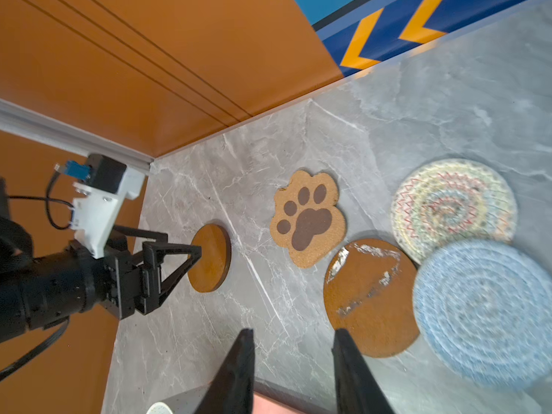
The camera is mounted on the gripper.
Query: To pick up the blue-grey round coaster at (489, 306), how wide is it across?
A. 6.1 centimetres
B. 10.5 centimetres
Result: B. 10.5 centimetres
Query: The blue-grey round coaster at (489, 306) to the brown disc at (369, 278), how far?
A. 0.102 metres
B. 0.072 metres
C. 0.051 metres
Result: A. 0.102 metres
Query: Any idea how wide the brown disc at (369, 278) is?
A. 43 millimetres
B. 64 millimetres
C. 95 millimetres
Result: C. 95 millimetres
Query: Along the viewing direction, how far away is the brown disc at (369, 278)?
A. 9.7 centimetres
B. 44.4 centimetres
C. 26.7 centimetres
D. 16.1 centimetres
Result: C. 26.7 centimetres
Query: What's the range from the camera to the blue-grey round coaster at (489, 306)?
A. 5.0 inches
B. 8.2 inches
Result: B. 8.2 inches
